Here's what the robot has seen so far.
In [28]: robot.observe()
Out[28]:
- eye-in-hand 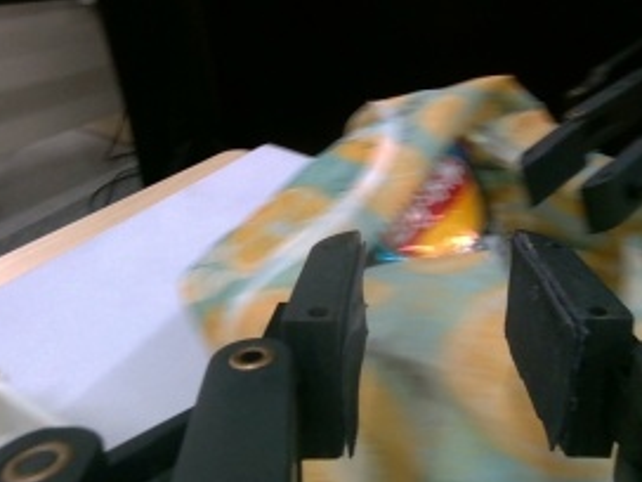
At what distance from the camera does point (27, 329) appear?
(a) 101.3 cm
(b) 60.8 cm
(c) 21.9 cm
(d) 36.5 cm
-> d
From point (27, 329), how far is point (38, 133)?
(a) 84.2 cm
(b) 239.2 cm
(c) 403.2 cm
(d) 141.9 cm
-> d
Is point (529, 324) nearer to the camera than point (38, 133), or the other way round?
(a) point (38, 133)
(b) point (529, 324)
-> b
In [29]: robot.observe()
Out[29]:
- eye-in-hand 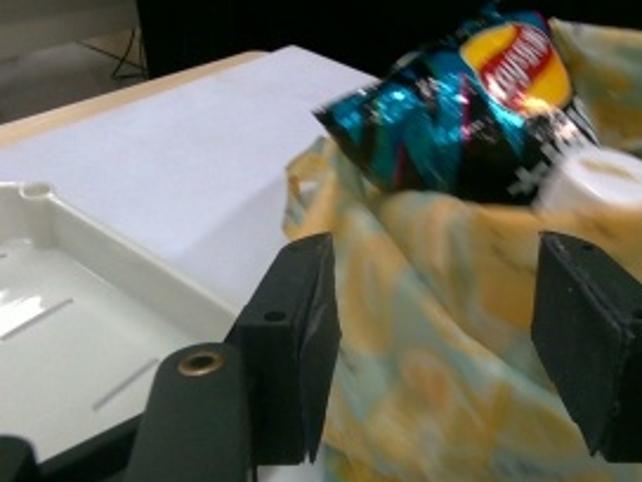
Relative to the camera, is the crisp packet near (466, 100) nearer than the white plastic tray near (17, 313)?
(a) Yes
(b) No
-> a
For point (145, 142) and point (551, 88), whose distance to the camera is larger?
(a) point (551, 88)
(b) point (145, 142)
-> b
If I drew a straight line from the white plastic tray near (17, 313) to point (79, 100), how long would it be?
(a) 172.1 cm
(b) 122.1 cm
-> a
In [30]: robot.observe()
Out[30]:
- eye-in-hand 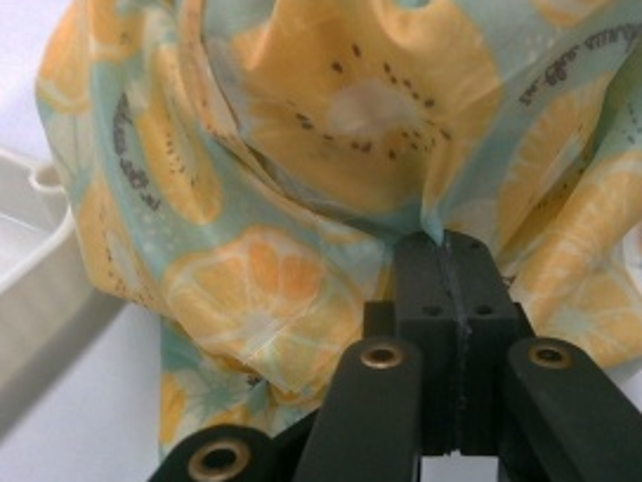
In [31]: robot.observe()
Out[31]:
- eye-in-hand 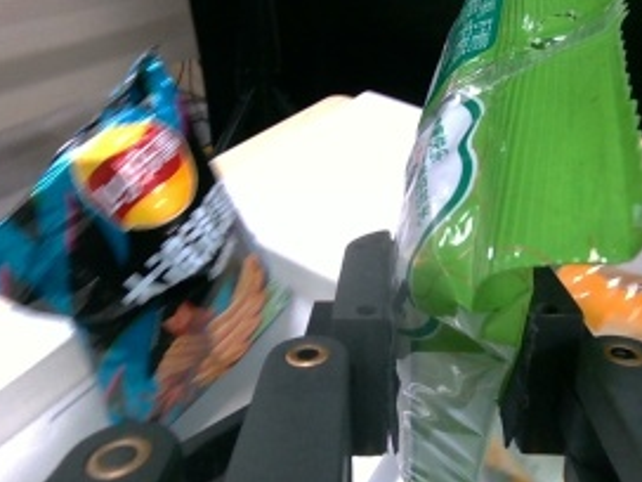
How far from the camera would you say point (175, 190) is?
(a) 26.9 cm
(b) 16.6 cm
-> a
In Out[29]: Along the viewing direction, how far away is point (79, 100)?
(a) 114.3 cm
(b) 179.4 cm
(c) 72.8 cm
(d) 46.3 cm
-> b
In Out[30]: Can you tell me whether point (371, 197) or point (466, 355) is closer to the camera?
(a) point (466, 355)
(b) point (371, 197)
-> a
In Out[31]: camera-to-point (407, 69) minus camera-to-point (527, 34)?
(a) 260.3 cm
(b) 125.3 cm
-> b
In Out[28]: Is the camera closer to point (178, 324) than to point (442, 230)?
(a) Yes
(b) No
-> b
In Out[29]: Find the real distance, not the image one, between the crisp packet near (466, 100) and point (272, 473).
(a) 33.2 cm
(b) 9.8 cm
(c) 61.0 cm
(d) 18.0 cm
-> d
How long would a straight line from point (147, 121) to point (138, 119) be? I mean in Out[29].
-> 0.9 cm
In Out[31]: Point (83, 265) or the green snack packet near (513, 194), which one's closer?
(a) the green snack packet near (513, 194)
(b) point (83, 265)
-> a
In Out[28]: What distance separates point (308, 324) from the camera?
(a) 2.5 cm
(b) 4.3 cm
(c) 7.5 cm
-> c
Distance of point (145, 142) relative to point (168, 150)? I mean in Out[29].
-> 2.0 cm
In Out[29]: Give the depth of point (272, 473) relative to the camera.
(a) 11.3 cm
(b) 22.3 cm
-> b
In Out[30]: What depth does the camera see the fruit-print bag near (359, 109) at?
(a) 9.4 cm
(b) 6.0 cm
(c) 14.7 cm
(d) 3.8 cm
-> a
